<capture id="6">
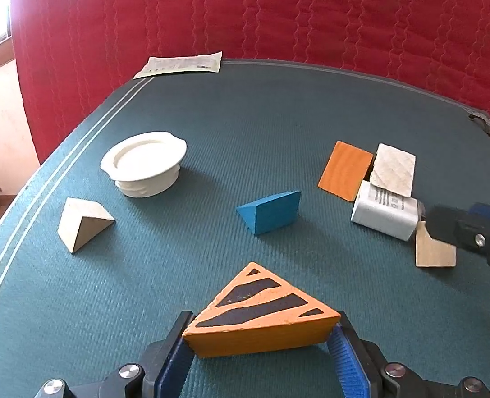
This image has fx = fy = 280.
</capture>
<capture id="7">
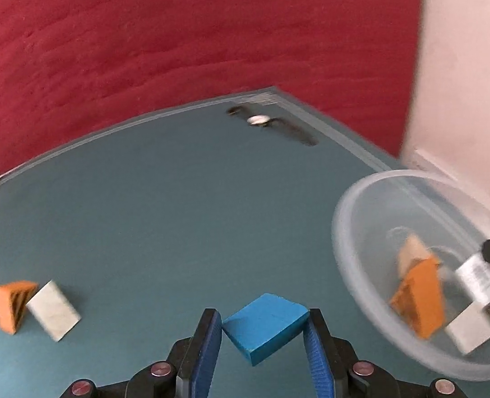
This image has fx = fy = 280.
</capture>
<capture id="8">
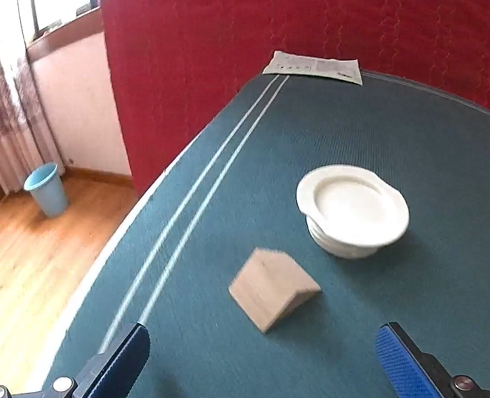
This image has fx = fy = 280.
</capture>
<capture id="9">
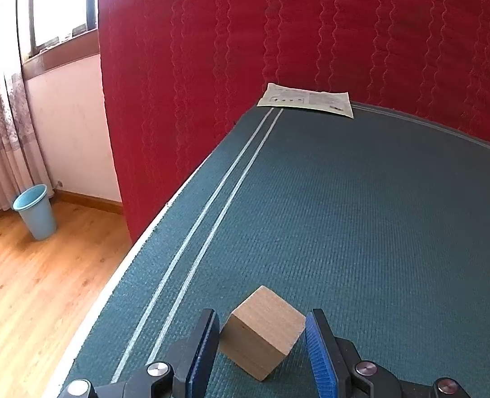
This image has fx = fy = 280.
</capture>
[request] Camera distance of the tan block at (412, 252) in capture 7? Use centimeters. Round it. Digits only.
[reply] 18
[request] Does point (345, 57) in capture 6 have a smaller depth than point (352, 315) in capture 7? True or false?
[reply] False
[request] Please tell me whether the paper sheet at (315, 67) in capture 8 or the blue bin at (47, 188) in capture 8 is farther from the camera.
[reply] blue bin
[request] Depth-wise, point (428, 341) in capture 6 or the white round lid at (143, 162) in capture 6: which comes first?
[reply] point (428, 341) in capture 6
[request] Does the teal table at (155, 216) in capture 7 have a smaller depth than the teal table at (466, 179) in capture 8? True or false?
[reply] False
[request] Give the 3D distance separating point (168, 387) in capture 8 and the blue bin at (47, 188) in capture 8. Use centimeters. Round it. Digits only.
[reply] 149
